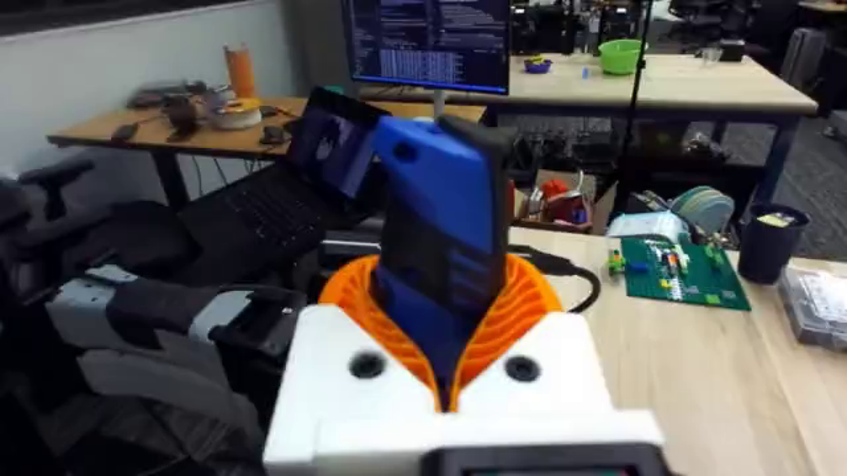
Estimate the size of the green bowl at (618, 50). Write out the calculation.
True size ≈ 18.8 cm
Opposite edges: (600, 57), (637, 57)
Size in pixels = 637 - 600 = 37 px
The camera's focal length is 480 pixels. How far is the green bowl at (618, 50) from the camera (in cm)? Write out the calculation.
Distance = focal length * true size / size in pixels = 480 * 18.8 / 37 = 243.9 cm
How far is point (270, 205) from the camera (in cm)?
101.1
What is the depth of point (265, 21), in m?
3.274
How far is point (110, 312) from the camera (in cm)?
41.5
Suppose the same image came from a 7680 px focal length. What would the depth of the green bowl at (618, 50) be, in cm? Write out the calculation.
Distance = focal length * true size / size in pixels = 7680 * 18.8 / 37 = 3902.3 cm
